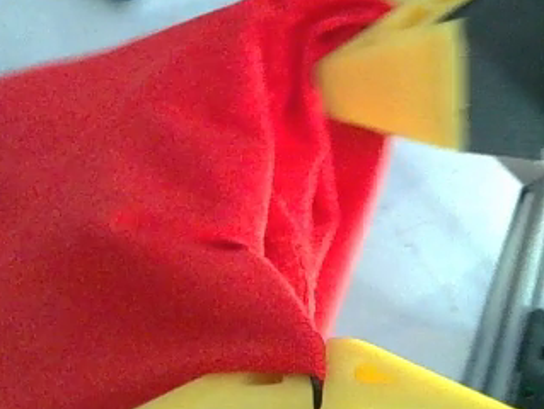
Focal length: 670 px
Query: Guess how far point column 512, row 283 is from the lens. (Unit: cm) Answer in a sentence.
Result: Looking through the camera, point column 512, row 283 is about 56.9 cm away.
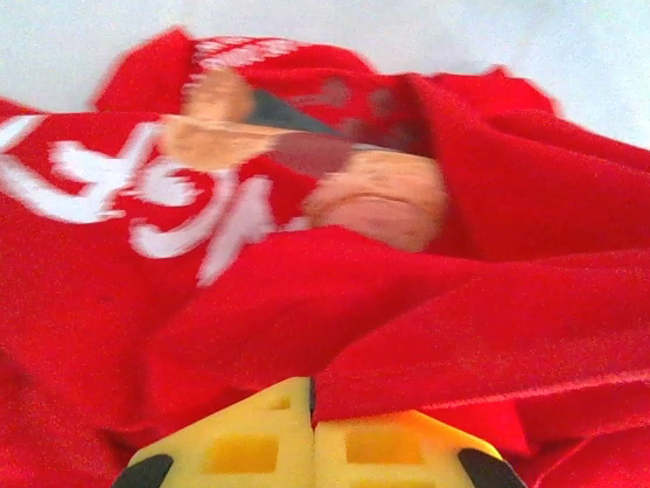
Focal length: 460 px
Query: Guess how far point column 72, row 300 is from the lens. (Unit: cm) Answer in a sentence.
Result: Looking through the camera, point column 72, row 300 is about 18.5 cm away.
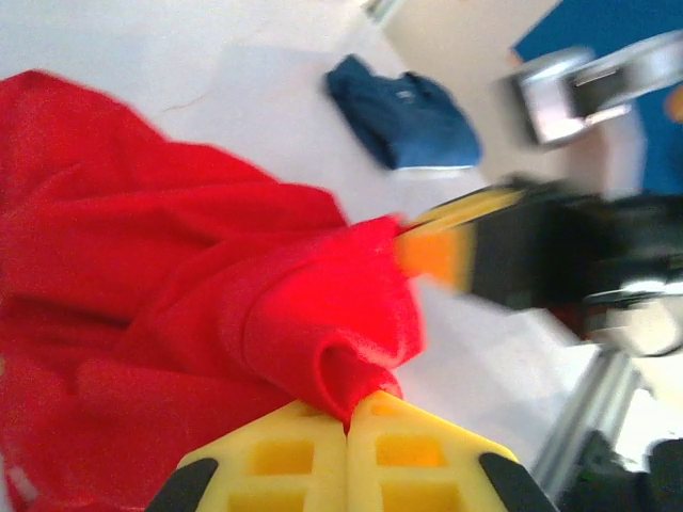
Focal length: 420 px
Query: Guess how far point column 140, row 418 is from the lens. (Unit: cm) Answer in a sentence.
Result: Looking through the camera, point column 140, row 418 is about 19.6 cm away.
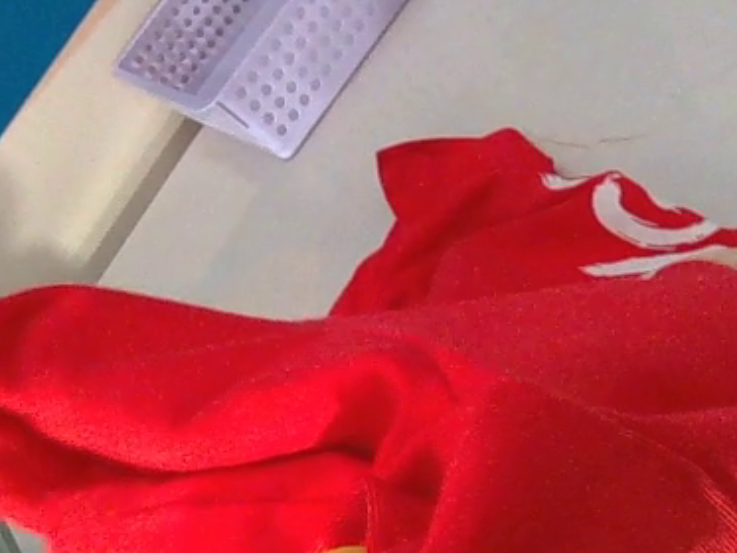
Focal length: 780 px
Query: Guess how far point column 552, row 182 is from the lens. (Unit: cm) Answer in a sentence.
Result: Looking through the camera, point column 552, row 182 is about 37.7 cm away.
